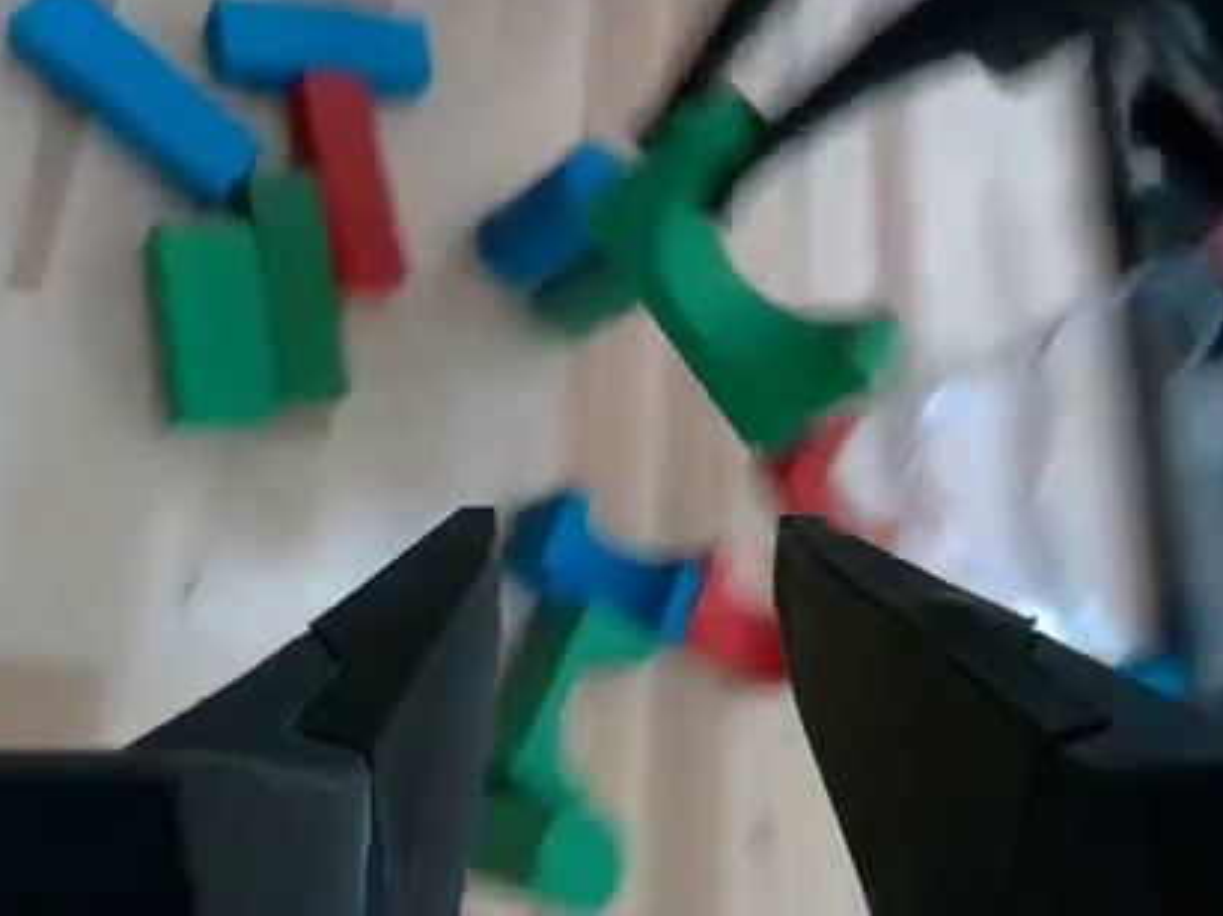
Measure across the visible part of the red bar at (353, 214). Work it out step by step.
Actual span ≈ 7.7 cm
Opposite edges: (324, 74), (370, 296)
Span in the image = √((370 − 324)² + (296 − 74)²) = 227 px
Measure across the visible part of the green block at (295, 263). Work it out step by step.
Actual span ≈ 7.3 cm
Opposite edges: (280, 176), (320, 398)
Span in the image = √((320 − 280)² + (398 − 176)²) = 226 px
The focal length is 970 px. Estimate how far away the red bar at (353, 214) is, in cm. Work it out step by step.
Depth = focal length × actual span / span in the image = 970 × 7.7 / 227 = 32.9 cm
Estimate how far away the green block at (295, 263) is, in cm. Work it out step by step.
Depth = focal length × actual span / span in the image = 970 × 7.3 / 226 = 31.3 cm
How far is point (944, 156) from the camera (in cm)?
54.1
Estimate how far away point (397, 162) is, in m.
0.348
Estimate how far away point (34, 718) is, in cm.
24.8
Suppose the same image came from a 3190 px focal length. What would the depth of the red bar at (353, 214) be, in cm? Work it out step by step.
Depth = focal length × actual span / span in the image = 3190 × 7.7 / 227 = 108.2 cm
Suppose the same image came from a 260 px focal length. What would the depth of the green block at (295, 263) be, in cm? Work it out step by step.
Depth = focal length × actual span / span in the image = 260 × 7.3 / 226 = 8.4 cm
